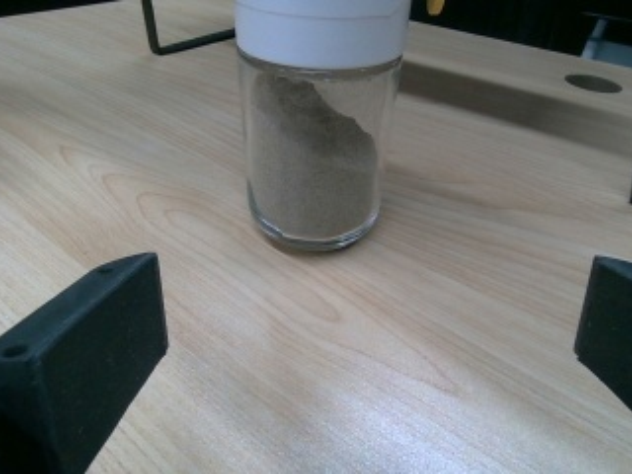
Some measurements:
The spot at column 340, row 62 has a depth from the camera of 0.13 m.
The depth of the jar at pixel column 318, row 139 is 0.14 m.
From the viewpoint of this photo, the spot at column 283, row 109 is 0.14 m away.
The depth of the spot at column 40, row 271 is 0.16 m.
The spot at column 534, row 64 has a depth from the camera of 0.39 m.
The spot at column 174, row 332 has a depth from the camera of 0.14 m.
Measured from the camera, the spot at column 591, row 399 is 0.13 m away.
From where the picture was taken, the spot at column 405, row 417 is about 0.12 m away.
